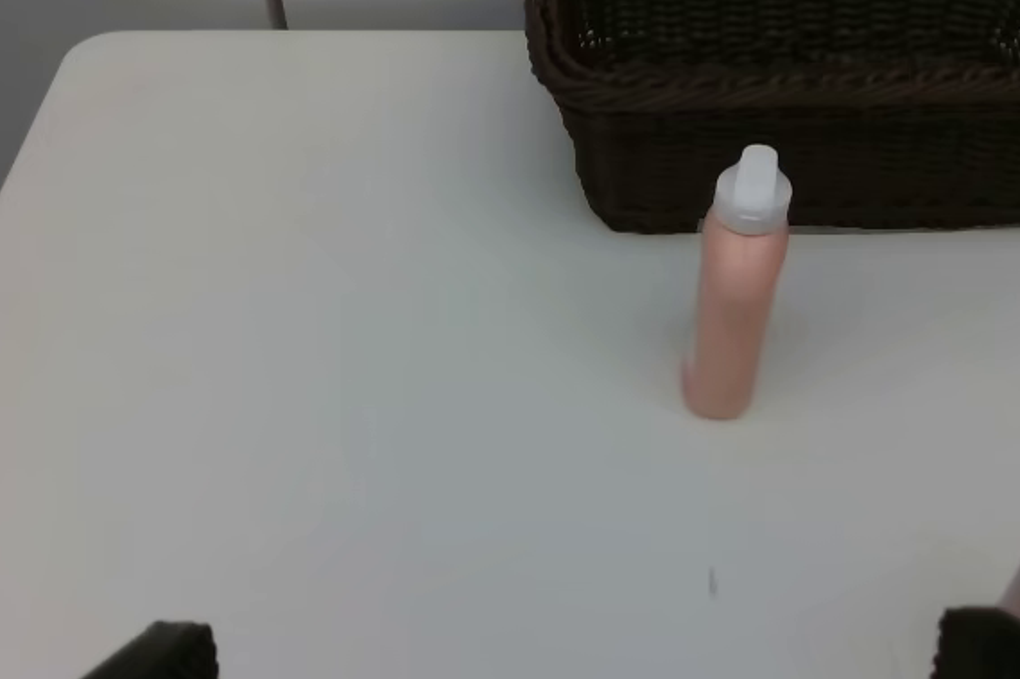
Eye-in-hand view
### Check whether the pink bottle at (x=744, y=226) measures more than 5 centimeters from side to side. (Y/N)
N

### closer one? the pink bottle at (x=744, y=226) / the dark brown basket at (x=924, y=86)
the pink bottle

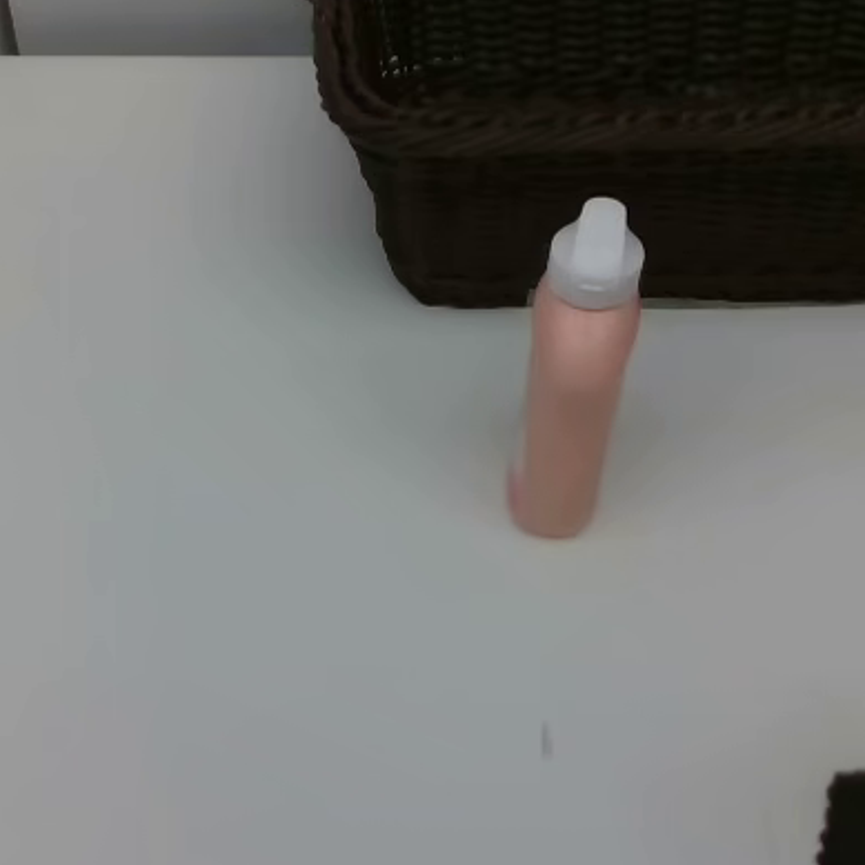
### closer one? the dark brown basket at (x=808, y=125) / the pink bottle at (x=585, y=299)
the pink bottle

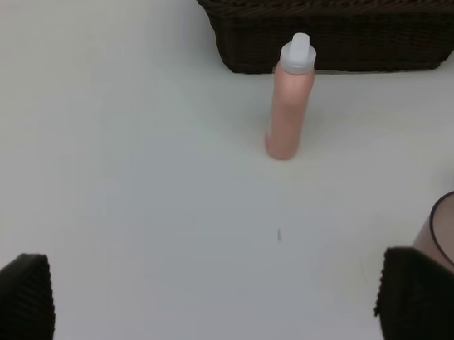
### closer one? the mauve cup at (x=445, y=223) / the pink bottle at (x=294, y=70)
the mauve cup

